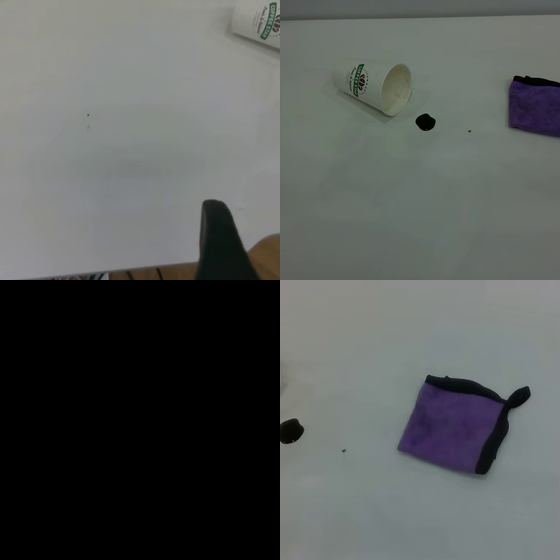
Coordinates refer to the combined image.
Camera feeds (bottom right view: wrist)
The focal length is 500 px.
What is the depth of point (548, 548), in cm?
51.1
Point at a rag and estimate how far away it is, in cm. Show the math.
Position in the image: (454, 427)
Opposite edges: (416, 400), (505, 435)
Apparent span = √((505 − 416)² + (435 − 400)²) = 96 px
True span ≈ 12.0 cm
Depth = focal length × true span ÷ apparent span = 500 × 12.0 ÷ 96 = 62.5 cm
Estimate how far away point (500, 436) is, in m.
0.581
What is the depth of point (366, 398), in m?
0.631
